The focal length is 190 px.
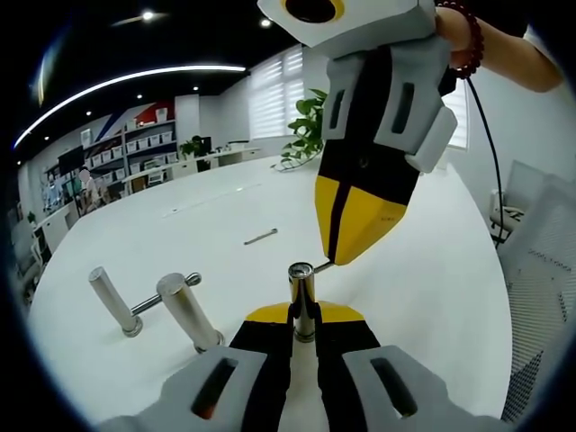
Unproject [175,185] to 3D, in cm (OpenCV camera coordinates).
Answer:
(-53.1, -14.4, 67.3)

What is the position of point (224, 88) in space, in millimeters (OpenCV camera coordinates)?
(-2262, -3879, 4315)

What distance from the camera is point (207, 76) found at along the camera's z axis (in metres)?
3.536

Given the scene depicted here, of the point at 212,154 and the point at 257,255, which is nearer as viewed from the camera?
the point at 257,255

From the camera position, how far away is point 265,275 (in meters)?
0.185

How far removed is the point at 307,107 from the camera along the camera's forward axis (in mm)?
753

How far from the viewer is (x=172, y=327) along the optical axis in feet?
0.380

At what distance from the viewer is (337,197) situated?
100 mm

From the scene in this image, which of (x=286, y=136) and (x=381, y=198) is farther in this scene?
(x=286, y=136)

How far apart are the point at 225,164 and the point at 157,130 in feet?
8.291

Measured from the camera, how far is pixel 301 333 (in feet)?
0.374

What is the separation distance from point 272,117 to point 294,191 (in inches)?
143.38

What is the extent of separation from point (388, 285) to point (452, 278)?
0.081 meters

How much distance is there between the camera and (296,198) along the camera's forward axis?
404 millimetres

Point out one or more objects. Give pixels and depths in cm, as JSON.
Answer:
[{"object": "metal pin", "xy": [301, 286], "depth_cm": 9.5}]

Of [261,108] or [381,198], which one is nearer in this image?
[381,198]

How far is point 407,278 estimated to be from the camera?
16.5cm
